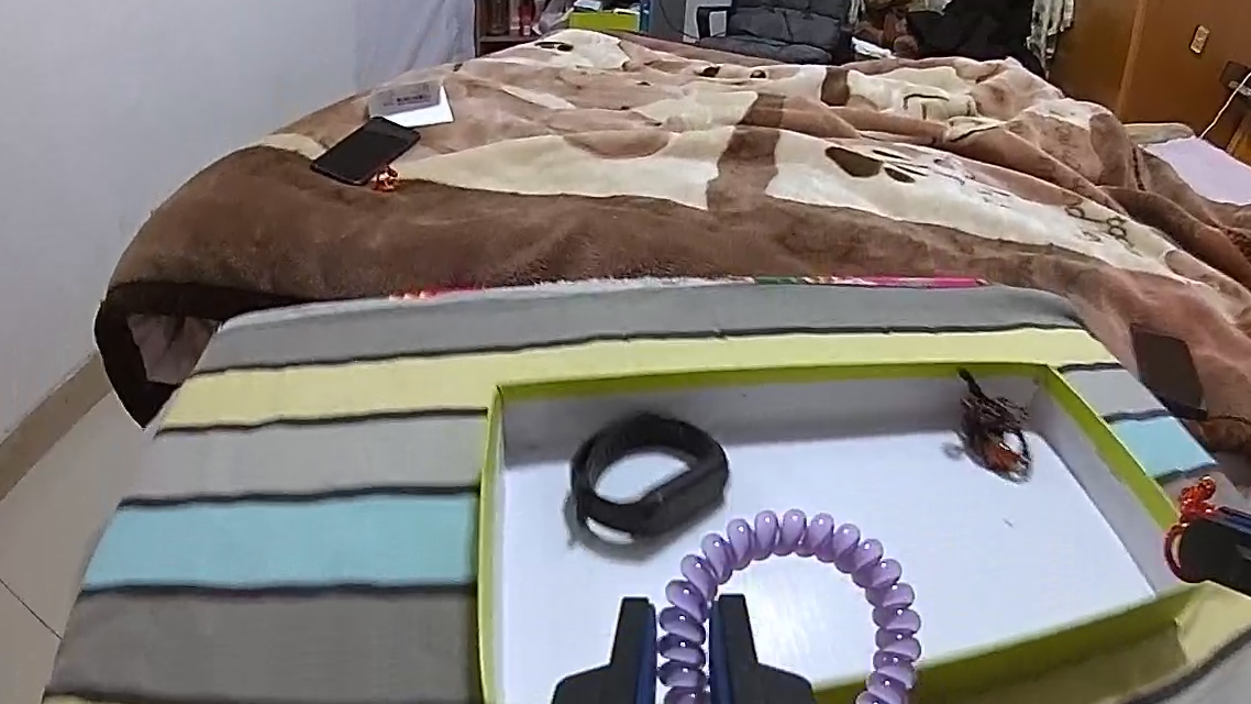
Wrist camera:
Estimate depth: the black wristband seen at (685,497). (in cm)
about 25.2 cm
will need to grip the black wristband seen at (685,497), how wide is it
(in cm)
about 5.9 cm
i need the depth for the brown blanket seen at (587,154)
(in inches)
about 30.3 in
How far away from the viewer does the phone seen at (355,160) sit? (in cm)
about 69.7 cm
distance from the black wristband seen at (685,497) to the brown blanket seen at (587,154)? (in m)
about 0.646 m
